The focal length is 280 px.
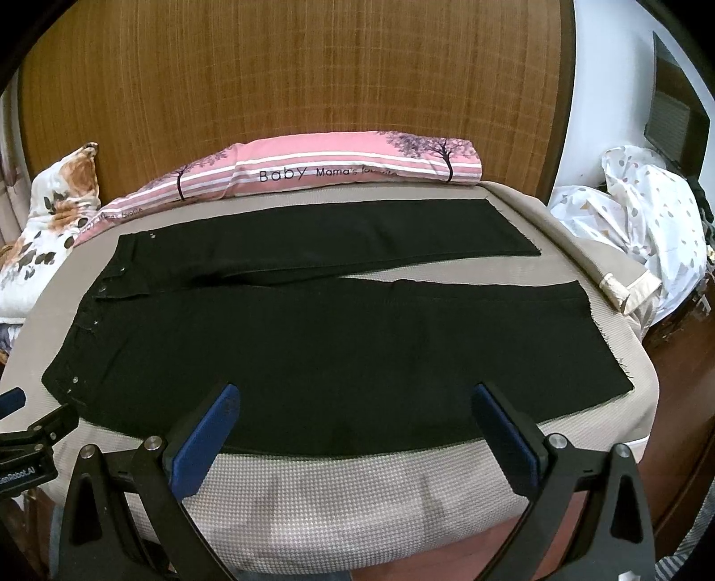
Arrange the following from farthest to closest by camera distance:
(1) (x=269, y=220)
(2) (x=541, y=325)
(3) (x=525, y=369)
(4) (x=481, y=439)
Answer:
(1) (x=269, y=220), (2) (x=541, y=325), (3) (x=525, y=369), (4) (x=481, y=439)

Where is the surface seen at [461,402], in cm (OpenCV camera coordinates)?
(9.5, 8.9, 22.3)

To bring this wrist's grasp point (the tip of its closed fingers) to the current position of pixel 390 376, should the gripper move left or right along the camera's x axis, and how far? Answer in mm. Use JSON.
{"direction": "right", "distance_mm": 31}

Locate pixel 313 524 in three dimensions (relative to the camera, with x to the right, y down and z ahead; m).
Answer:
(-0.030, 0.160, 0.152)

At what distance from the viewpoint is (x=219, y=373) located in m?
0.240

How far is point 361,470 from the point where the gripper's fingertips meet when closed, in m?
0.107

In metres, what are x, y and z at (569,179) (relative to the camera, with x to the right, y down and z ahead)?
(0.721, -0.416, 0.650)

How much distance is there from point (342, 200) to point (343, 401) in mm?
386

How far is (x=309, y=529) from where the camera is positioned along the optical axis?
0.148m

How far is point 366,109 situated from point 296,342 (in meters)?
0.615

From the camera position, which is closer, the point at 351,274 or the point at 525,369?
the point at 525,369

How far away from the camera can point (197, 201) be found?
0.514 metres

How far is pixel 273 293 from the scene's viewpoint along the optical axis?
0.315 m

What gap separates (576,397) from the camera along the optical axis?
0.690ft

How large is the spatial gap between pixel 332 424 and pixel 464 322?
17.8cm

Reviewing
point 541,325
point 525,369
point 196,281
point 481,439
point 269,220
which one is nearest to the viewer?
point 481,439

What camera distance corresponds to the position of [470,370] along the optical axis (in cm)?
24.6

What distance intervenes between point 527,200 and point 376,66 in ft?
1.568

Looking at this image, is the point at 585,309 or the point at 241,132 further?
the point at 241,132

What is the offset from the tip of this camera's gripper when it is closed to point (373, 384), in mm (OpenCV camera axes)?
(16, 36, 109)

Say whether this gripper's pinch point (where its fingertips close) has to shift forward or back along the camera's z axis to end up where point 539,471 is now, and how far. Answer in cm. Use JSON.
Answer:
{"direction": "back", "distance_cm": 7.3}

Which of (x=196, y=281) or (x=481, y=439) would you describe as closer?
(x=481, y=439)

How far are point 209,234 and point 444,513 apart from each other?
488 mm

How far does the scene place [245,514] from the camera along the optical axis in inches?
5.99

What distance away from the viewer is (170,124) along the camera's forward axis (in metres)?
0.510

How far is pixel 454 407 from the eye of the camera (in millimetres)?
220

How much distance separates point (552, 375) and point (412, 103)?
0.676 meters
